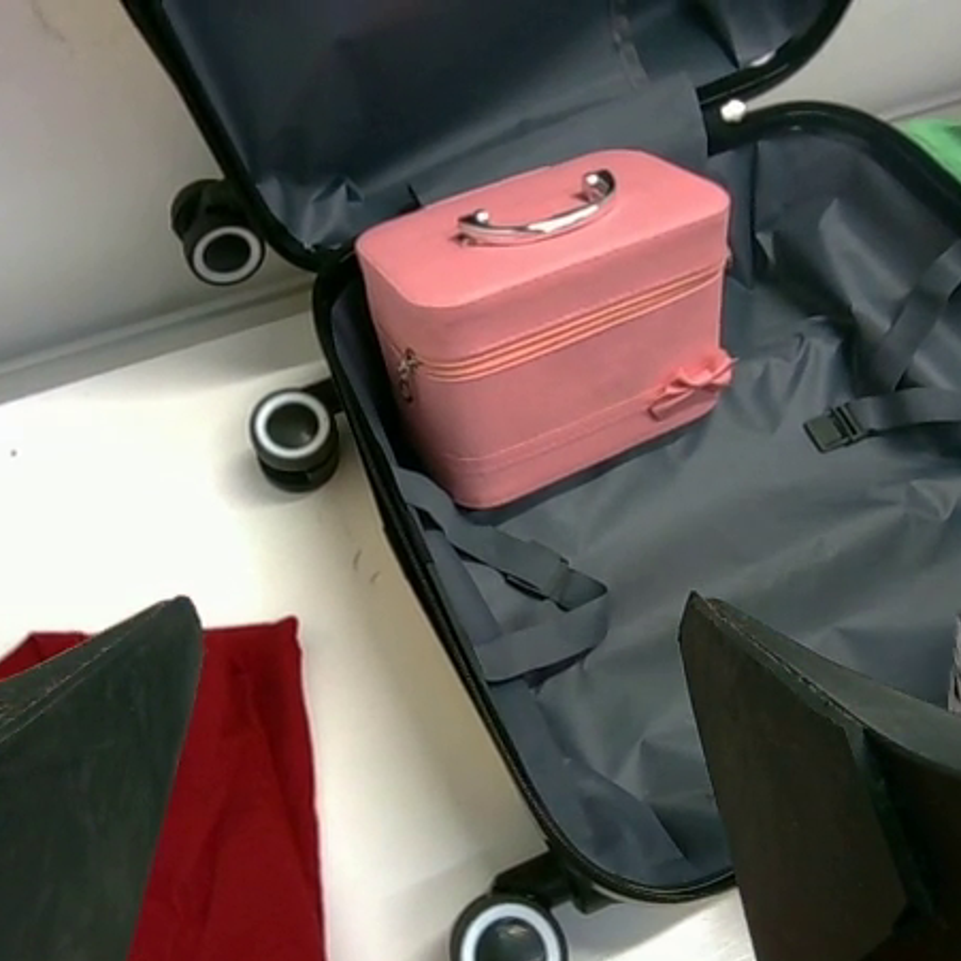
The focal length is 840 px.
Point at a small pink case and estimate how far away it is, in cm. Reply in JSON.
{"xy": [555, 339], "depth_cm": 44.6}
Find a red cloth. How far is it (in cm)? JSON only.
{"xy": [226, 949], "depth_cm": 40.2}
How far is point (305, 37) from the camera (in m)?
0.45
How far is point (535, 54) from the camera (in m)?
0.53
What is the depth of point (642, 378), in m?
0.49
